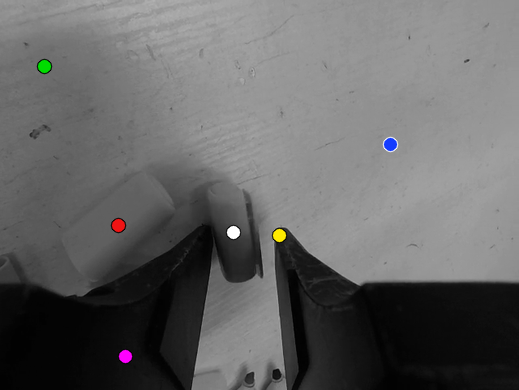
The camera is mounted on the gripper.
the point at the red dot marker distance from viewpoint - 11.4cm
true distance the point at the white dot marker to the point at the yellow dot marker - 2.3cm
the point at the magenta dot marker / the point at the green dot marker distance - 9.7cm
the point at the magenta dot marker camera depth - 6.0cm
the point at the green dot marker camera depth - 10.4cm
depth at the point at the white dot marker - 14.0cm
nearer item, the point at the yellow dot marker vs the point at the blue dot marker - The point at the yellow dot marker
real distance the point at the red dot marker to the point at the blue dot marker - 15.0cm
